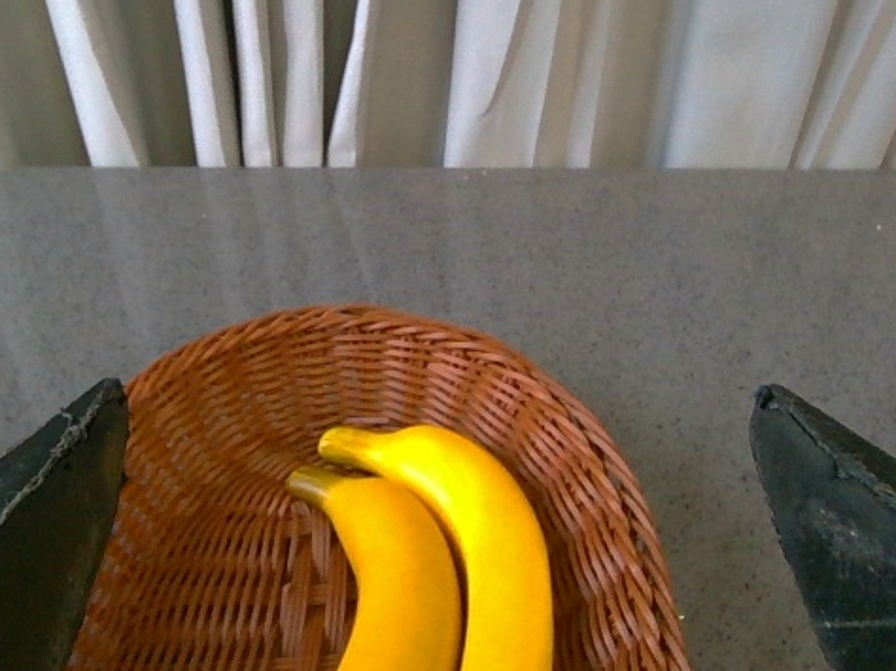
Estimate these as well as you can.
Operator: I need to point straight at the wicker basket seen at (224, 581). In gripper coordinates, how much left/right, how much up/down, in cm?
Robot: left 7.3 / down 21.4
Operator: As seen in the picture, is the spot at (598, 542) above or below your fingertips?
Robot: below
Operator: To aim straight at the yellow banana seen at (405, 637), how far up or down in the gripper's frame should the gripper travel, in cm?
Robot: down 17.4
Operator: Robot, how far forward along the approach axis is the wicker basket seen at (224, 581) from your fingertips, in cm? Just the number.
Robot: 12.4
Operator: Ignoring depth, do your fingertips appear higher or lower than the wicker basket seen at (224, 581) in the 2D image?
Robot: higher
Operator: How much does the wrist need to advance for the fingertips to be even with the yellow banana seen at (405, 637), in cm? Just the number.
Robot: 7.4
